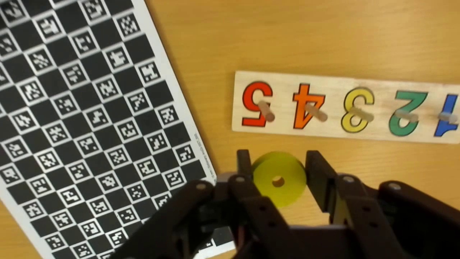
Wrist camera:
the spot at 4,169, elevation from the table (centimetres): 1.9
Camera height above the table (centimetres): 24.1
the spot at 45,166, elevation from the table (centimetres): 1.6
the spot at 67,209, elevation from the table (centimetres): 1.7
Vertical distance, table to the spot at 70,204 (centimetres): 1.7
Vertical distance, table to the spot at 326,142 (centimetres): 0.0
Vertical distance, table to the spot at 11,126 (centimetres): 1.6
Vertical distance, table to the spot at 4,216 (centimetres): 0.0
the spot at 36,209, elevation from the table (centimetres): 1.9
